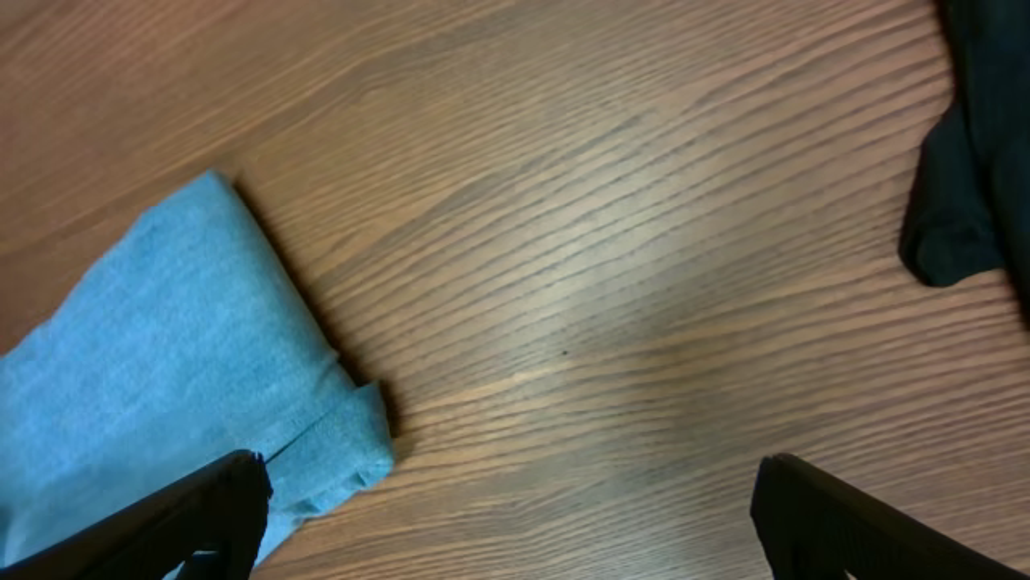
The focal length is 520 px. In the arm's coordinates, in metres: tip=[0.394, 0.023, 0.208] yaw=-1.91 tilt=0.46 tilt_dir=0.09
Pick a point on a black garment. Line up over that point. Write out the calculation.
Black garment: at (966, 192)
Where the gripper would land: (586, 342)
Offset right in the picture ≈ 0.182 m
Offset up in the picture ≈ 0.081 m
Picture right, in the arm's axes = (cos(yaw), sin(yaw)) = (cos(-1.91), sin(-1.91)) = (-0.333, -0.943)
Picture up, in the arm's axes = (-sin(yaw), cos(yaw)) = (0.943, -0.333)
Move = offset right · picture right + offset up · picture up = 0.182 · (-0.333, -0.943) + 0.081 · (0.943, -0.333) = (0.016, -0.199) m
Target = tip + move = (0.394, 0.023) + (0.016, -0.199) = (0.410, -0.176) m
Distance to move = √(0.016² + (-0.199)²) = 0.200 m
Lined up before the move (within 0.02 m)? 0.200 ≥ 0.02, so no
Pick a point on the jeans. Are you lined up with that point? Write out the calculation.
Jeans: at (177, 371)
Where the gripper would land: (586, 342)
Offset right in the picture ≈ -0.244 m
Offset up in the picture ≈ -0.020 m
Picture right, in the arm's axes = (cos(yaw), sin(yaw)) = (cos(-1.91), sin(-1.91)) = (-0.333, -0.943)
Picture up, in the arm's axes = (-sin(yaw), cos(yaw)) = (0.943, -0.333)
Move = offset right · picture right + offset up · picture up = -0.244 · (-0.333, -0.943) + (-0.020) · (0.943, -0.333) = (0.062, 0.237) m
Target = tip + move = (0.394, 0.023) + (0.062, 0.237) = (0.456, 0.260) m
Distance to move = √(0.062² + 0.237²) = 0.245 m
Lined up (within 0.02 m)? 0.245 ≥ 0.02, so no
